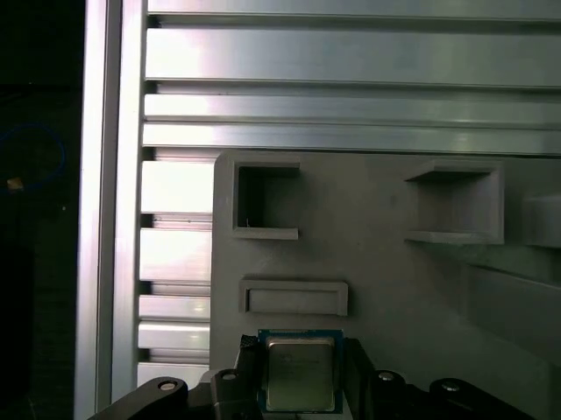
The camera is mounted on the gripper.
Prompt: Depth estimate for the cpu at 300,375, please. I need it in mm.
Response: Roughly 144 mm

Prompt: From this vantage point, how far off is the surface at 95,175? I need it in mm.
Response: Roughly 204 mm

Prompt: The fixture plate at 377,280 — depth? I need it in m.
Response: Roughly 0.19 m

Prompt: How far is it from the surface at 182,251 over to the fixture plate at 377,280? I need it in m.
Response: Roughly 0.11 m

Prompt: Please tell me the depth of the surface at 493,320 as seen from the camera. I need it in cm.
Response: Roughly 17 cm

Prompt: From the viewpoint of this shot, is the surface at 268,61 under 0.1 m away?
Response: No

